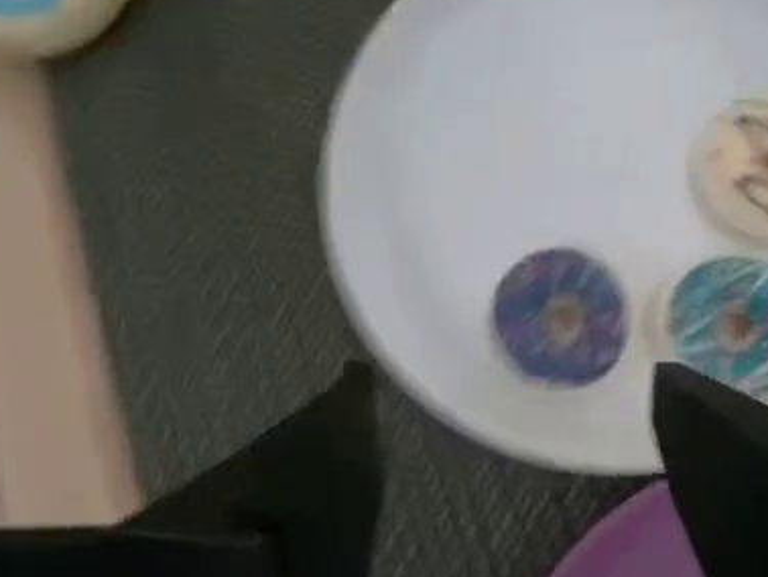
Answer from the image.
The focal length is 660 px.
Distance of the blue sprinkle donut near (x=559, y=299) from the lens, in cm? Approx. 21.8 centimeters.
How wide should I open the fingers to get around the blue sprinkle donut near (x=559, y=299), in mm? Approx. 44 millimeters.
